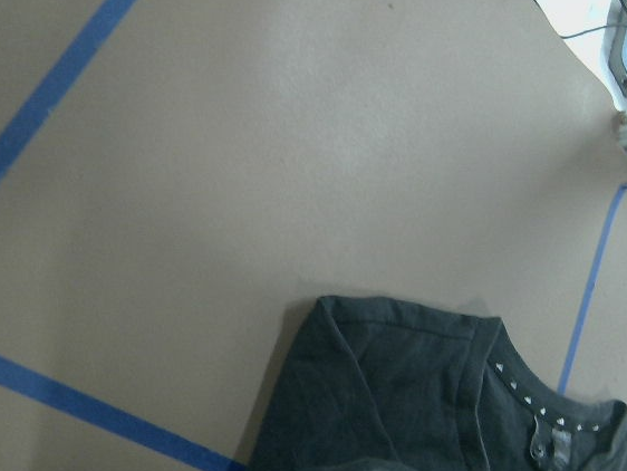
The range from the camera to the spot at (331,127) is 30.5 centimeters.
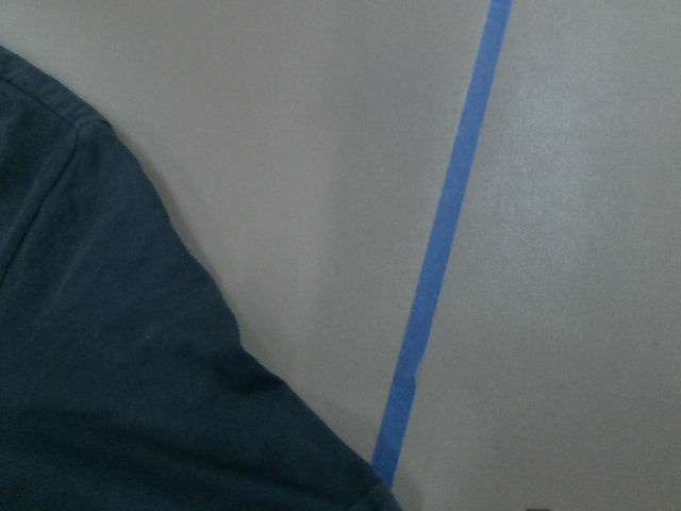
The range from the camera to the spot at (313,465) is 18.6 centimeters.
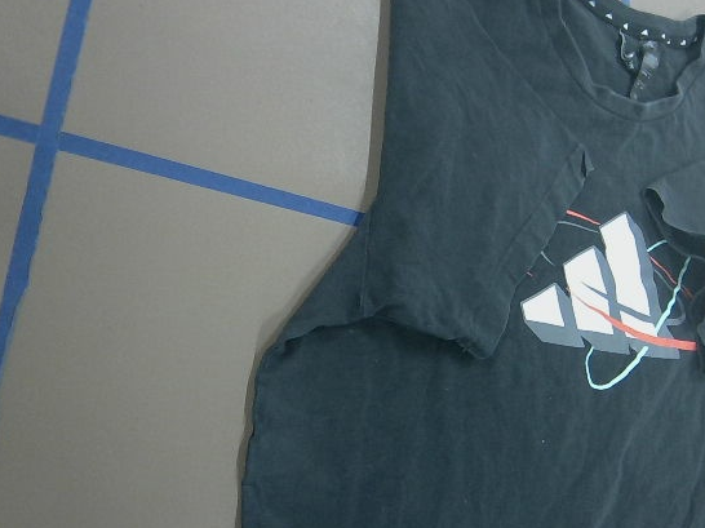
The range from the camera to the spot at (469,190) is 41.7 centimeters.
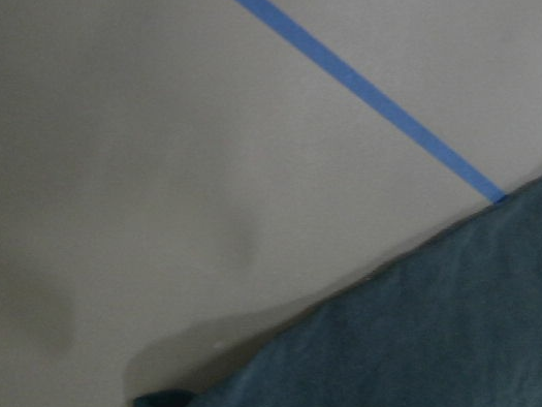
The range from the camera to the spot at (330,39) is 22.6 centimeters.
